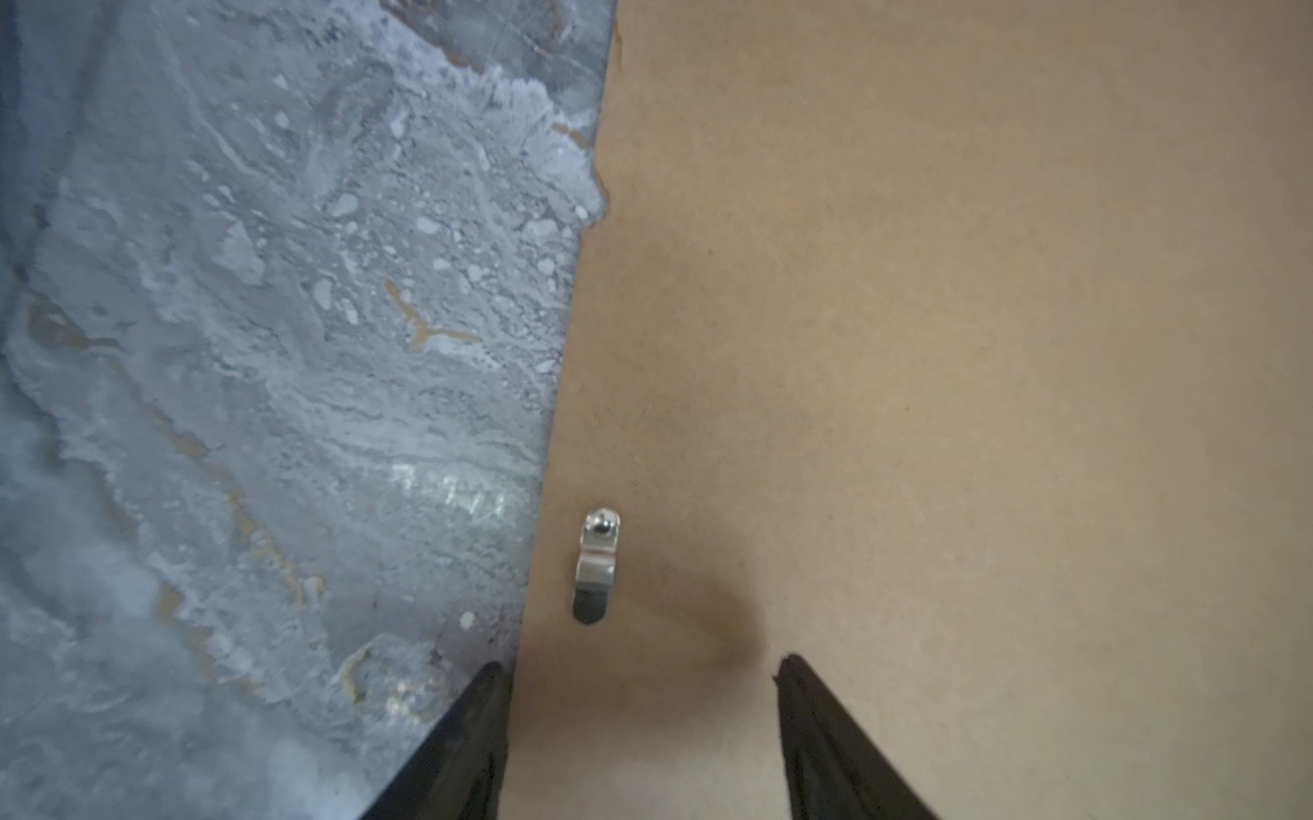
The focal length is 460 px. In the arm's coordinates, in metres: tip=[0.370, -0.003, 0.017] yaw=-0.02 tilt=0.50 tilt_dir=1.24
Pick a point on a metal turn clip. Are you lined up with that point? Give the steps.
Metal turn clip: at (596, 565)
Going straight down, the gripper lands at: (636, 673)
Gap right in the image ≈ -0.008 m
Gap up in the image ≈ 0.022 m
Image right, in the arm's axes = (cos(yaw), sin(yaw)) = (cos(-0.02), sin(-0.02)) = (1.000, -0.020)
Image up, in the arm's axes = (-sin(yaw), cos(yaw)) = (0.020, 1.000)
Move = gap right × image right + gap up × image up = -0.008 × (1.000, -0.020) + 0.022 × (0.020, 1.000) = (-0.008, 0.022) m
Goal = tip + move = (0.370, -0.003) + (-0.008, 0.022) = (0.362, 0.019) m
Length of the move = √((-0.008)² + 0.022²) = 0.023 m
Lined up (within 0.02 m)? 0.023 ≥ 0.02, so no
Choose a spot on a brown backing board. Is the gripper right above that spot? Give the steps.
Brown backing board: at (924, 357)
Going straight down, the gripper lands at: (636, 673)
Gap right in the image ≈ 0.067 m
Gap up in the image ≈ 0.064 m
Image right, in the arm's axes = (cos(yaw), sin(yaw)) = (cos(-0.02), sin(-0.02)) = (1.000, -0.020)
Image up, in the arm's axes = (-sin(yaw), cos(yaw)) = (0.020, 1.000)
Move = gap right × image right + gap up × image up = 0.067 × (1.000, -0.020) + 0.064 × (0.020, 1.000) = (0.068, 0.063) m
Goal = tip + move = (0.370, -0.003) + (0.068, 0.063) = (0.438, 0.060) m
Length of the move = √(0.068² + 0.063²) = 0.093 m
Lined up (within 0.02 m)? 0.093 ≥ 0.02, so no
